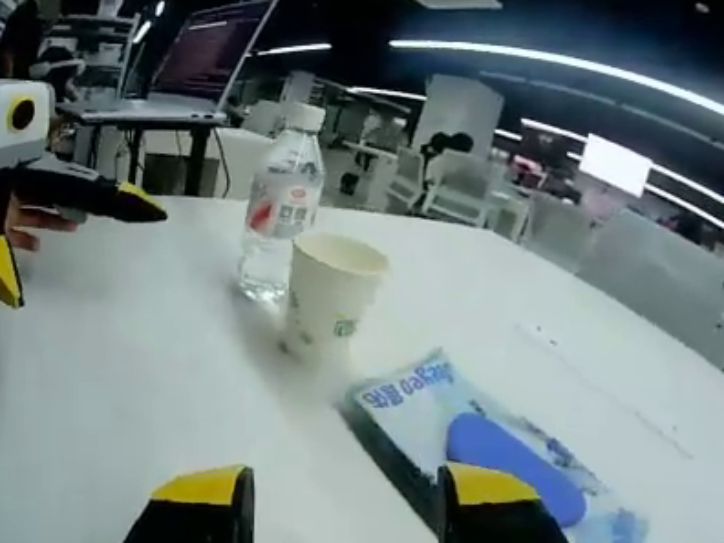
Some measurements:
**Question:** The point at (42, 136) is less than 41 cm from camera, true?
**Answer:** yep

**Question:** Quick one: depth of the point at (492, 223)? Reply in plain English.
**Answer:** The distance from the camera to the point at (492, 223) is 343.1 cm.

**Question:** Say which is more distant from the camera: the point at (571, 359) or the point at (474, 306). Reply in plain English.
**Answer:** Seen from the camera, of the point at (571, 359) and the point at (474, 306) the further one is the point at (474, 306).

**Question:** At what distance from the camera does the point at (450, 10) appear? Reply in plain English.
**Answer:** The camera is separated from the point at (450, 10) by 337.0 cm.

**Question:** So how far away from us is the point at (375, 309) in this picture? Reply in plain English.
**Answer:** The point at (375, 309) has a depth from the camera of 40.1 cm.

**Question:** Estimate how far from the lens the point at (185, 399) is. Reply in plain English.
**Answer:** The point at (185, 399) is at a depth of 20.7 cm.

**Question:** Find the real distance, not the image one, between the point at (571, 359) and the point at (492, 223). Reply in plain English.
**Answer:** A straight line from the point at (571, 359) to the point at (492, 223) would be 319.6 cm long.

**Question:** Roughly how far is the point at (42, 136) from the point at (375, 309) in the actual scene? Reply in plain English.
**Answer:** distance from the point at (42, 136) to the point at (375, 309) is roughly 35.1 cm

